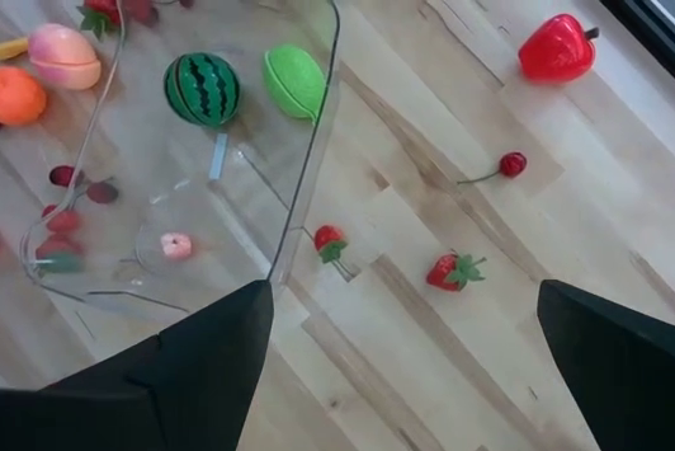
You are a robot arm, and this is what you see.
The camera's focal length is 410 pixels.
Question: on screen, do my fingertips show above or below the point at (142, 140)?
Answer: below

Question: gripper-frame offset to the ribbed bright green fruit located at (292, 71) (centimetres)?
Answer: left 8.5 / up 5.6 / forward 27.9

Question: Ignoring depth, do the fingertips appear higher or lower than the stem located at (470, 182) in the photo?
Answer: lower

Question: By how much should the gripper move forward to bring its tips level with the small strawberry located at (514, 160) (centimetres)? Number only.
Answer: 26.8

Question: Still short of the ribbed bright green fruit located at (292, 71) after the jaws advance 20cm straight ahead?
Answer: yes

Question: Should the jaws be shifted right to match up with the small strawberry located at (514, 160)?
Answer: yes

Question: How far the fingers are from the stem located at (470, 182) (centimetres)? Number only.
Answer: 28.9

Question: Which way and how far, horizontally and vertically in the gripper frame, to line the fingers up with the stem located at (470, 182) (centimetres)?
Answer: right 7.3 / down 4.1

